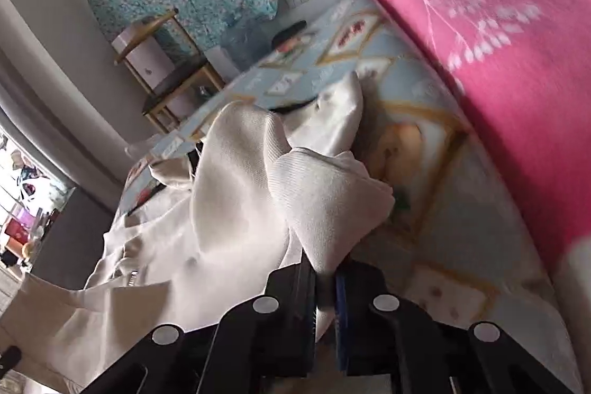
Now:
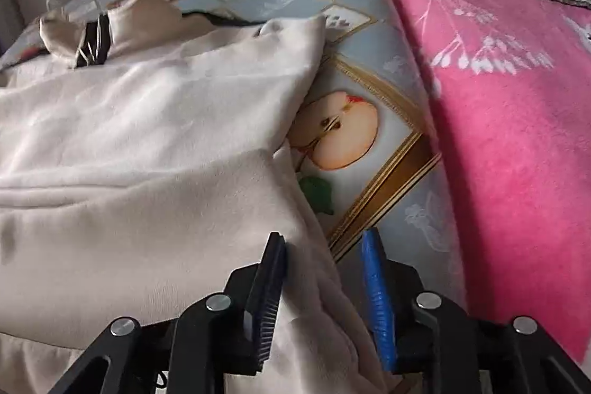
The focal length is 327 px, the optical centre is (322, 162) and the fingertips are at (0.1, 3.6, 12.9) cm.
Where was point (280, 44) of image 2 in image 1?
[334, 106]
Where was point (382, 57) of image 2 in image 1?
[410, 87]
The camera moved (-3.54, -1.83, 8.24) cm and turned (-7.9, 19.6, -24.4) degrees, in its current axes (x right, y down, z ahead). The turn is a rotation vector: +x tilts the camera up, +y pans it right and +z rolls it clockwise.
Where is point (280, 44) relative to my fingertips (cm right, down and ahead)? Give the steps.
In image 1: (334, 106)
Lens distortion: too large to triangulate
Depth ≈ 26.6 cm
Right of the camera ≈ -3.6 cm
Down from the camera ≈ -10.2 cm
Offset = (right, down, depth) − fingertips = (-3.6, -10.2, 26.6) − (0.1, 3.6, 12.9) = (-3.7, -13.8, 13.7) cm
Between the fingers? no
